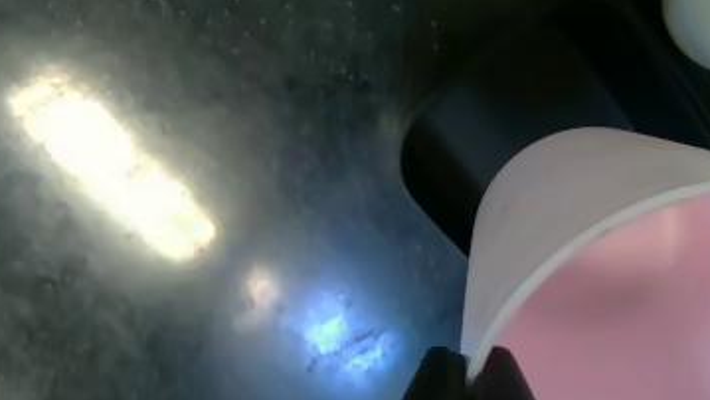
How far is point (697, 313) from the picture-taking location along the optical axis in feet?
0.43

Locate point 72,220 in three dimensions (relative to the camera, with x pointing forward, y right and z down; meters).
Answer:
(0.236, -0.097, 0.007)

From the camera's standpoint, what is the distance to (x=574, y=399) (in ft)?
0.43

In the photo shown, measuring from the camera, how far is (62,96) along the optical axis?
8.90 inches

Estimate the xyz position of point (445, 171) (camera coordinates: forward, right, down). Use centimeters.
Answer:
(23.5, 3.4, -1.1)

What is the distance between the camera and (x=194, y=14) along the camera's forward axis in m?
0.22

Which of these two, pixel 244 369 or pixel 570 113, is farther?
pixel 244 369

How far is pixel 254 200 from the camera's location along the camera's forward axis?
23.7cm

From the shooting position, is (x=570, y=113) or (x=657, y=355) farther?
(x=570, y=113)

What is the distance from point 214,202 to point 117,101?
0.153 ft

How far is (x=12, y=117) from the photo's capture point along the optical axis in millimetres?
227

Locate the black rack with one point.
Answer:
[497,153]

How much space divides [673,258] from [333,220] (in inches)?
5.05

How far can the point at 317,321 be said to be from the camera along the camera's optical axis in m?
0.25

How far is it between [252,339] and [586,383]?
144 mm

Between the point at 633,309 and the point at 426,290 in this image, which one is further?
the point at 426,290

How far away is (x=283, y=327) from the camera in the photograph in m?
0.25

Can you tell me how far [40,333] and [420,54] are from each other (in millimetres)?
168
